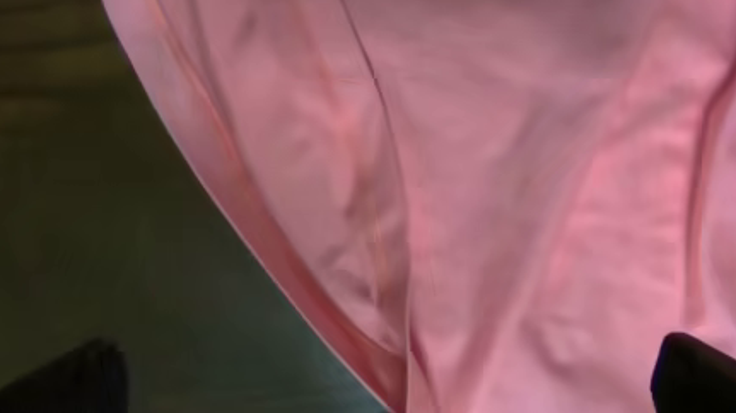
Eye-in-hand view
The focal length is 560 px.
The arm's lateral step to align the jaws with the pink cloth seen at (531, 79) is 5.6 cm to the right.
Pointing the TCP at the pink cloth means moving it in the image up.
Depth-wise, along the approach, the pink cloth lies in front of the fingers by 12.4 cm.
